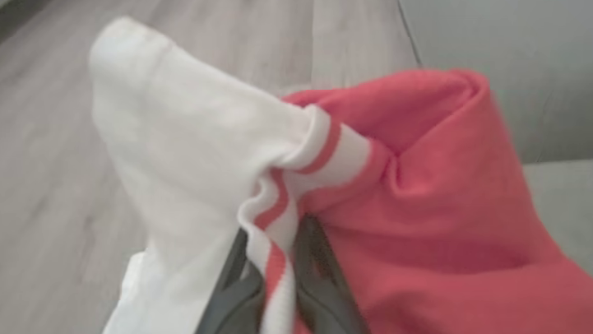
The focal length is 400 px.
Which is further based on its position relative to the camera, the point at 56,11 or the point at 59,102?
the point at 56,11

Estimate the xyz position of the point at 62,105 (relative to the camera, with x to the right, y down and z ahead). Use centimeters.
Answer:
(-79.2, -20.8, 132.9)

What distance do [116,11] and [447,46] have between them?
1.774 meters

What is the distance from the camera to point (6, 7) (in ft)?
7.856

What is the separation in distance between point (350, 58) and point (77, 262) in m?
0.910

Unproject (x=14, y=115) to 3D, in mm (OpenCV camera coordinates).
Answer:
(-971, -179, 1337)

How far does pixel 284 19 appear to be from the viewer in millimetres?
1513

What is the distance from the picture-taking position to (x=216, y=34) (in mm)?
1518

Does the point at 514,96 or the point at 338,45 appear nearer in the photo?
the point at 514,96

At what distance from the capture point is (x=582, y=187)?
0.912 ft

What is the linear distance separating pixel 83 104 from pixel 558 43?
1.303 metres

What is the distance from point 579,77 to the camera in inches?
17.17

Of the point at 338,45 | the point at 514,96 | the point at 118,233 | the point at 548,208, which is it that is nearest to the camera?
the point at 548,208

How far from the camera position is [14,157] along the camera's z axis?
114.2 cm

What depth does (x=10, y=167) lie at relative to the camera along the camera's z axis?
110.6 cm

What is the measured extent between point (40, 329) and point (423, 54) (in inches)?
36.62

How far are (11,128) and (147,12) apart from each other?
2.803 feet

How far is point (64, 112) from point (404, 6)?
108.6 centimetres

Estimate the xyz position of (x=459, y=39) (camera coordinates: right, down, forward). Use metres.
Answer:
(0.249, -0.196, 0.636)

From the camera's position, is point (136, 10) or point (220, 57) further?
point (136, 10)

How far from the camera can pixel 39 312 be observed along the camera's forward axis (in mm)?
727

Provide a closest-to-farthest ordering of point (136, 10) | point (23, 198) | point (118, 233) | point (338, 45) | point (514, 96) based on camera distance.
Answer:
point (514, 96) → point (118, 233) → point (23, 198) → point (338, 45) → point (136, 10)

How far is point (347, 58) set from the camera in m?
1.227
